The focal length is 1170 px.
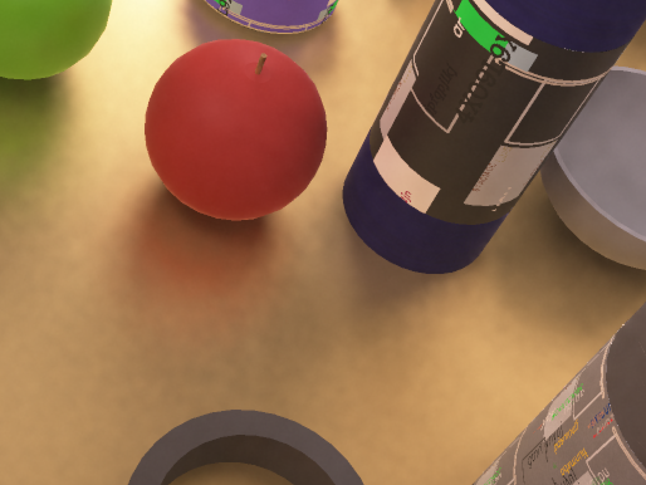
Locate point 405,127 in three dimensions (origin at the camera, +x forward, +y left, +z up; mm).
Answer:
(499, -35, 49)

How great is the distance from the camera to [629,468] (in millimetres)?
338

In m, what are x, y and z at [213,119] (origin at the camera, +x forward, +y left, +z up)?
(0.478, 0.045, 0.050)

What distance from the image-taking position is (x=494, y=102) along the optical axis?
1.512ft

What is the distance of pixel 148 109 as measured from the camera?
50.1 cm

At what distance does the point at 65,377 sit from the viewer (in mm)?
462

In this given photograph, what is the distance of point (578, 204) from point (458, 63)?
122 millimetres

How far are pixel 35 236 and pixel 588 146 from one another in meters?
0.298

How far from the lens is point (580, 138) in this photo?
2.040ft

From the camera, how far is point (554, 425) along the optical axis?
37.4cm

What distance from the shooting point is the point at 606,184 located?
61.9 cm

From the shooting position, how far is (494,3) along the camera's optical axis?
0.435 metres

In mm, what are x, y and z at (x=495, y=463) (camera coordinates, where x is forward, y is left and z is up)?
(424, -63, -80)

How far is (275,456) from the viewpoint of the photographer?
45.6cm

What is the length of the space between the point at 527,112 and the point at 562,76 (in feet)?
0.074
